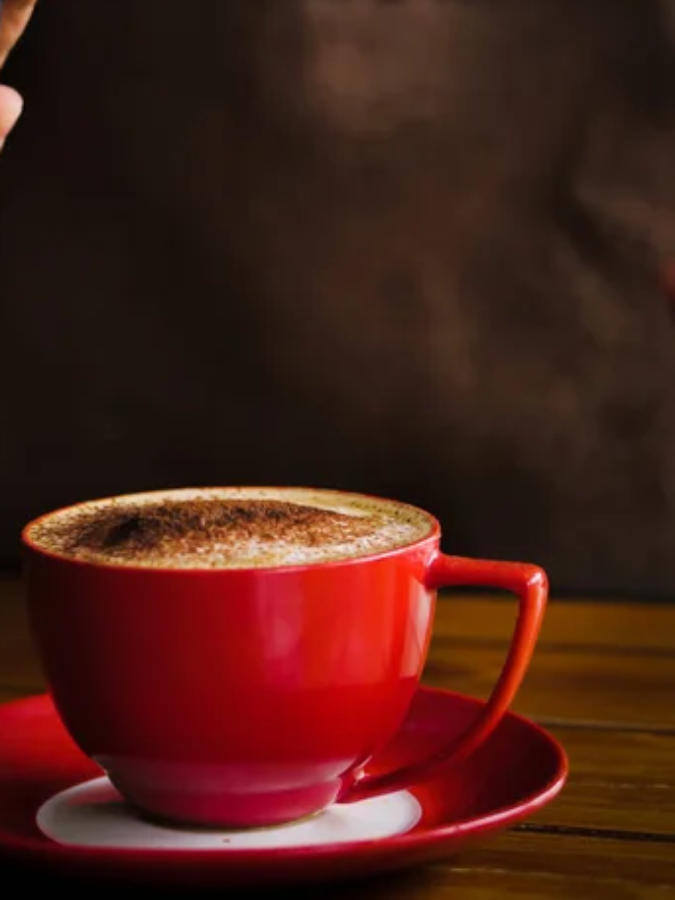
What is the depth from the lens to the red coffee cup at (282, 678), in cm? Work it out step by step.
Opposite edges: (27, 608), (546, 608)
Actual size parallel to the image plane ≈ 11.7 cm
Size in pixels = 546 - 27 = 519 px
Focal length ≈ 3020 px
Depth = focal length · actual size / size in pixels = 3020 · 11.7 / 519 = 68.1 cm
